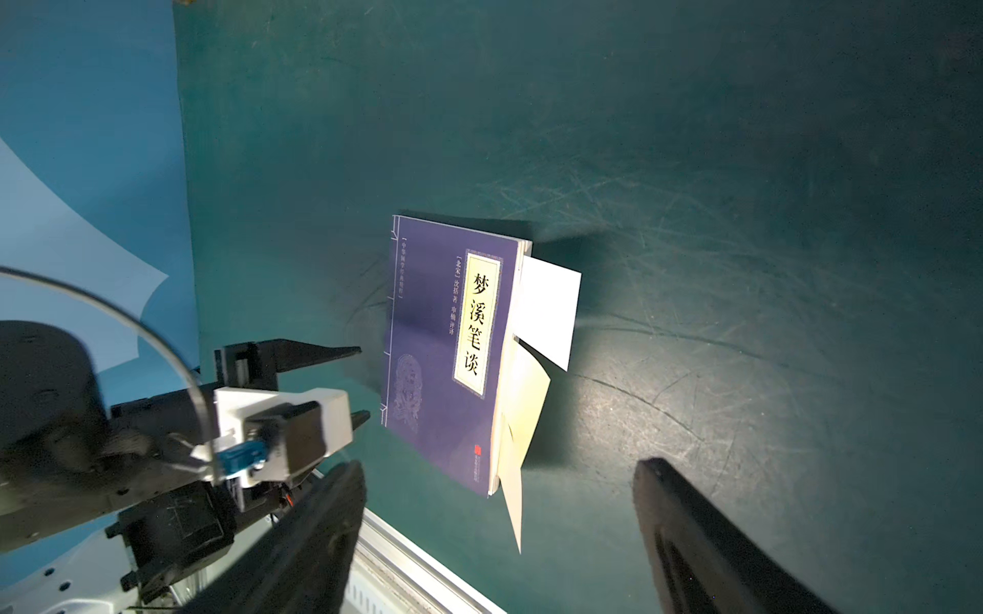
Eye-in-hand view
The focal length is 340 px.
> Tell the distance of the fingers tips to the book at pixel (466, 385). Answer in mm. Roughly is fine.
Around 166 mm, I'd say.
> The dark blue cover at pixel (435, 412) sideways from the fingers: how far? Answer in mm. Roughly is fine.
46 mm to the left, approximately.
> Tell me how much farther the gripper must advance to line up with the dark blue cover at pixel (435, 412). Answer in mm. Roughly is fine.
Approx. 149 mm.
